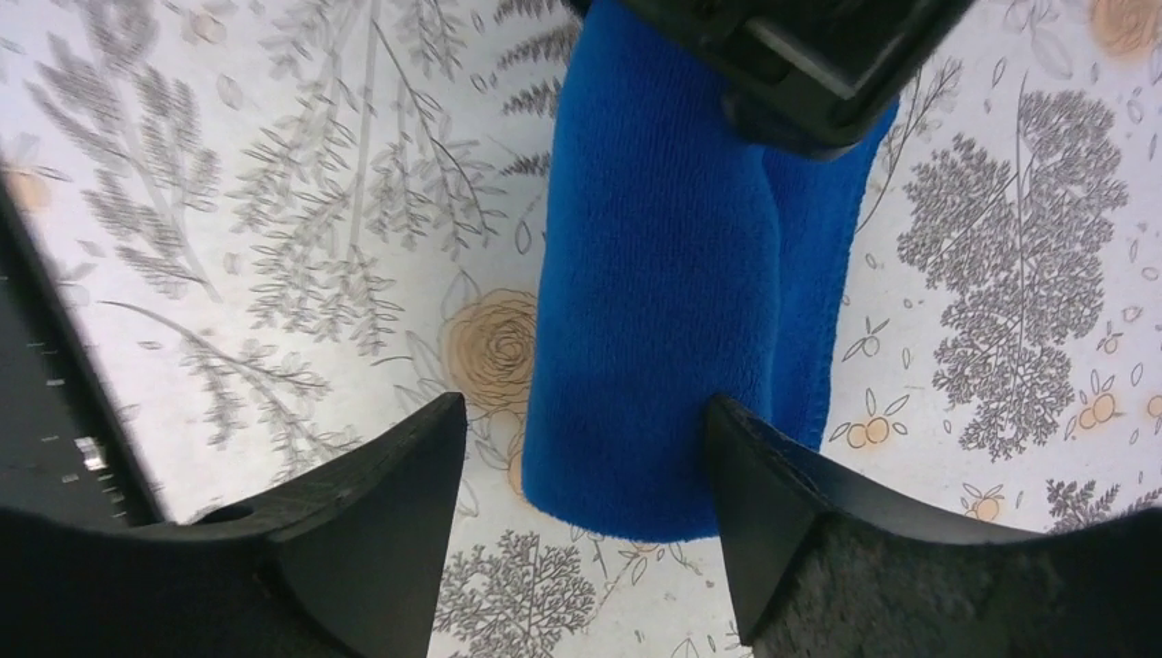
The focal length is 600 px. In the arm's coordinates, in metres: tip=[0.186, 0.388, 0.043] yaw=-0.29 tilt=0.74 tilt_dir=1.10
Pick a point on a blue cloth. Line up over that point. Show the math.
Blue cloth: pixel (691, 277)
Spot straight below the gripper: (582, 405)
Gap right in the picture ≈ 0.024 m
Gap up in the picture ≈ 0.032 m
Picture right, in the arm's axes = (cos(yaw), sin(yaw)) = (cos(-0.29), sin(-0.29)) = (0.958, -0.286)
Picture up, in the arm's axes = (-sin(yaw), cos(yaw)) = (0.286, 0.958)
Move = gap right × picture right + gap up × picture up = 0.024 × (0.958, -0.286) + 0.032 × (0.286, 0.958) = (0.032, 0.024) m
Target = tip + move = (0.186, 0.388) + (0.032, 0.024) = (0.218, 0.412) m
Length of the move = √(0.032² + 0.024²) = 0.040 m
Lined up already (within 0.02 m)? 0.040 ≥ 0.02, so no
